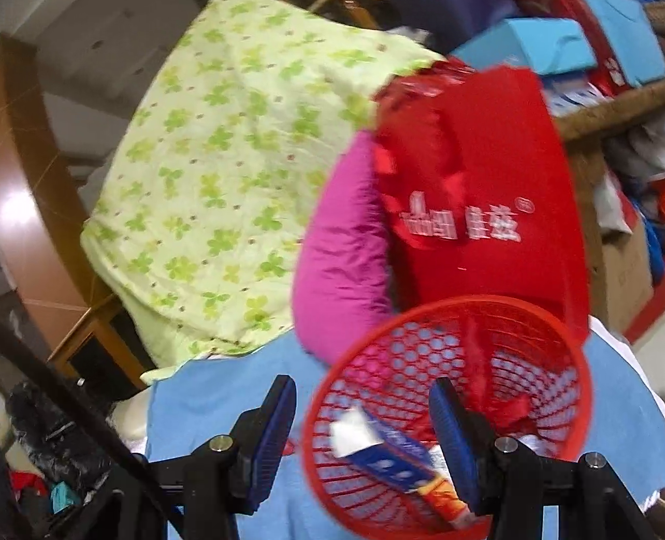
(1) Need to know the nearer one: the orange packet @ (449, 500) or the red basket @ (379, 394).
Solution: the orange packet
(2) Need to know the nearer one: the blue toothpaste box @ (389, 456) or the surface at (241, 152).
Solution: the blue toothpaste box @ (389, 456)
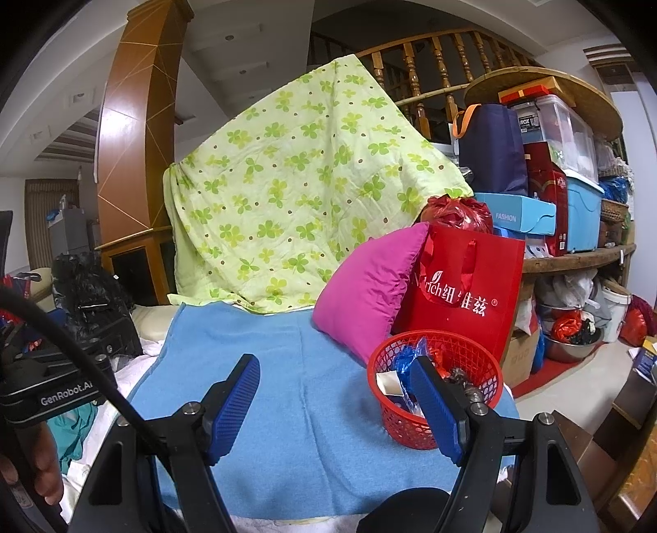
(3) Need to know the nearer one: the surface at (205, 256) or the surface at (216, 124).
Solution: the surface at (205, 256)
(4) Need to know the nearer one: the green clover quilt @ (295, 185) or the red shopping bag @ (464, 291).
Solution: the red shopping bag
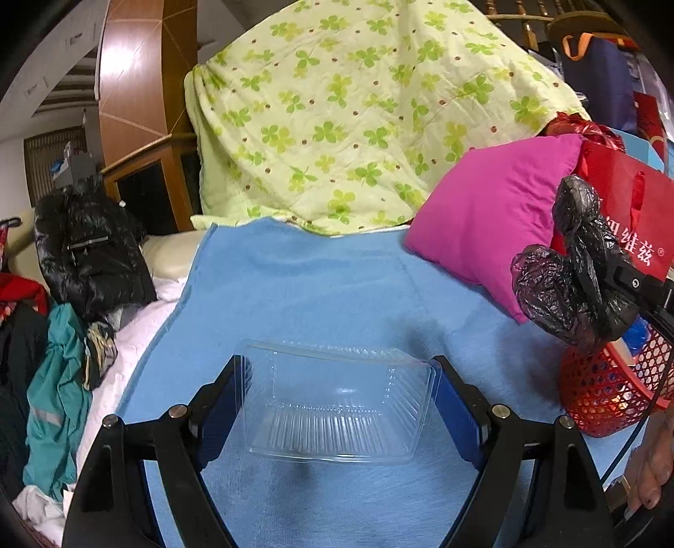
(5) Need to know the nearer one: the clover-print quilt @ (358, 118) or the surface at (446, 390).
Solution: the surface at (446, 390)
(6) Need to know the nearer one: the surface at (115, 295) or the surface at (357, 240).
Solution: the surface at (115, 295)
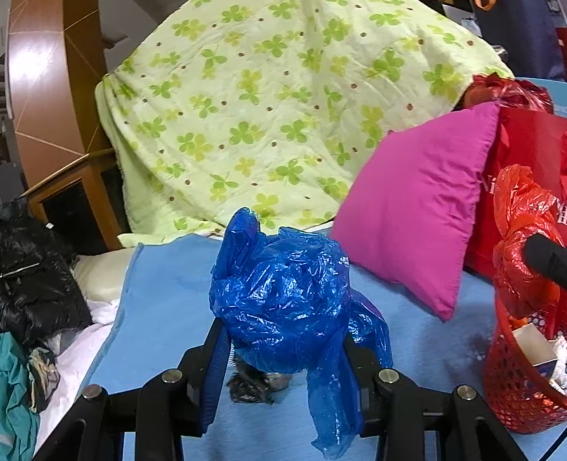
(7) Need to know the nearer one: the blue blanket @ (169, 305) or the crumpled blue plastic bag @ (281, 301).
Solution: the crumpled blue plastic bag
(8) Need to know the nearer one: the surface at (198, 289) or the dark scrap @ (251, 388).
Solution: the dark scrap @ (251, 388)
